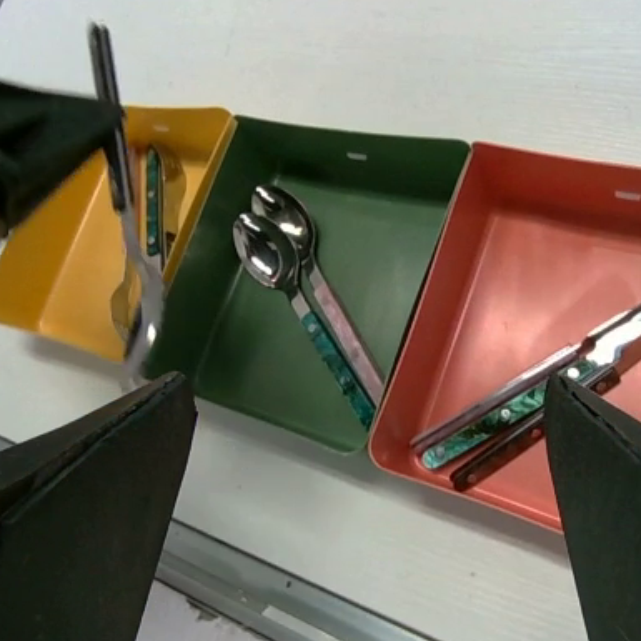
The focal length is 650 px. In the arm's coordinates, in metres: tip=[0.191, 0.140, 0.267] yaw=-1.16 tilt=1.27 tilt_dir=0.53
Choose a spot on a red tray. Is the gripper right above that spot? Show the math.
Red tray: pixel (528, 242)
Where the gripper would land: (551, 495)
Offset right in the picture ≈ -0.001 m
Offset up in the picture ≈ 0.160 m
Picture right, in the arm's axes = (cos(yaw), sin(yaw)) = (cos(-1.16), sin(-1.16)) = (0.399, -0.917)
Picture up, in the arm's axes = (-sin(yaw), cos(yaw)) = (0.917, 0.399)
Move = offset right × picture right + offset up × picture up = -0.001 × (0.399, -0.917) + 0.160 × (0.917, 0.399) = (0.146, 0.065) m
New position = tip + move = (0.191, 0.140) + (0.146, 0.065) = (0.337, 0.205) m
Distance to move = √(0.146² + 0.065²) = 0.160 m
Lined up (within 0.02 m)? 0.160 ≥ 0.02, so no
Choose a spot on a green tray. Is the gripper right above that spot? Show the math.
Green tray: pixel (395, 198)
Where the gripper would land: (551, 495)
Offset right in the picture ≈ -0.094 m
Offset up in the picture ≈ 0.211 m
Picture right, in the arm's axes = (cos(yaw), sin(yaw)) = (cos(-1.16), sin(-1.16)) = (0.399, -0.917)
Picture up, in the arm's axes = (-sin(yaw), cos(yaw)) = (0.917, 0.399)
Move = offset right × picture right + offset up × picture up = -0.094 × (0.399, -0.917) + 0.211 × (0.917, 0.399) = (0.156, 0.170) m
New position = tip + move = (0.191, 0.140) + (0.156, 0.170) = (0.347, 0.310) m
Distance to move = √(0.156² + 0.170²) = 0.231 m
Lined up (within 0.02 m)? 0.231 ≥ 0.02, so no
